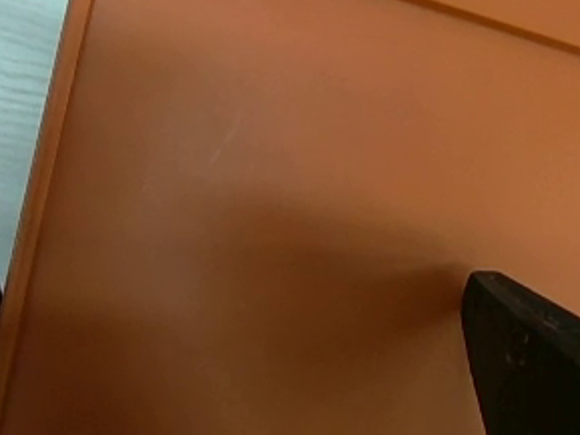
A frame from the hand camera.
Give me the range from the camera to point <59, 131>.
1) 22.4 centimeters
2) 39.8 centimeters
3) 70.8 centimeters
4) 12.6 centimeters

4)

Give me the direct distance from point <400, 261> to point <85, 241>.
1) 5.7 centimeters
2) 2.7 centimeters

1)

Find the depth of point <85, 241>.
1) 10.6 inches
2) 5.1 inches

2)

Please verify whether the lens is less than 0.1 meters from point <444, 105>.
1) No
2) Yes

1)

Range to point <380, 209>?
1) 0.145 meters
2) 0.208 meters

1)

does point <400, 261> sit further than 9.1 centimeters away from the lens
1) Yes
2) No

1)

